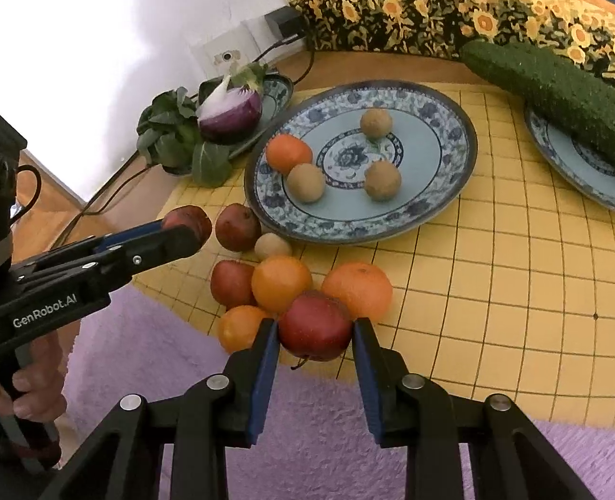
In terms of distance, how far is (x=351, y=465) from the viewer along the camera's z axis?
11.1 cm

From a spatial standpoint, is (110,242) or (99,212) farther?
(99,212)

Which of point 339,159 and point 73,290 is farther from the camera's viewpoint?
point 339,159

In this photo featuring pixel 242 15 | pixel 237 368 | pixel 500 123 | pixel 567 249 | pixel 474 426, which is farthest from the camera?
pixel 242 15

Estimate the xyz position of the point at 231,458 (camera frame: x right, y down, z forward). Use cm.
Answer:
(-4.4, 11.7, 13.1)

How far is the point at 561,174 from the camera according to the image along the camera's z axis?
0.132 metres

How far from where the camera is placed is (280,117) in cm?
25.7

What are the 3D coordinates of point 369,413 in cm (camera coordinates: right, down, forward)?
(1.8, 4.9, 7.6)

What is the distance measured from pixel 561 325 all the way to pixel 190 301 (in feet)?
0.809

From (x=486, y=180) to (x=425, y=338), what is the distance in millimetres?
115

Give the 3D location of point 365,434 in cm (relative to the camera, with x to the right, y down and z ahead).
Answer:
(2.7, 8.8, 11.8)

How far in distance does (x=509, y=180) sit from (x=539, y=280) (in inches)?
2.95

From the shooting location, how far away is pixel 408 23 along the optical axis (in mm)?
253

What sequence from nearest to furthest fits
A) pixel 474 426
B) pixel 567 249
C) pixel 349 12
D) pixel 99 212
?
1. pixel 474 426
2. pixel 567 249
3. pixel 349 12
4. pixel 99 212

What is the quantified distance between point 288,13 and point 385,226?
346 mm

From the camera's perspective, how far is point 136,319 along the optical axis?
0.699 ft

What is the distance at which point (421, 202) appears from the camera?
16.8 cm

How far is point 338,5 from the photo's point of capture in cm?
28.4

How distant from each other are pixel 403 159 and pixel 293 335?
5.89 inches

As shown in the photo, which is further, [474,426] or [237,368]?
[237,368]

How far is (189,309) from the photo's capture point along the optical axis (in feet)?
0.680

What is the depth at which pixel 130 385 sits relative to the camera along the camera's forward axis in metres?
0.182

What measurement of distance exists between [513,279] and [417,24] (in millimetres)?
299
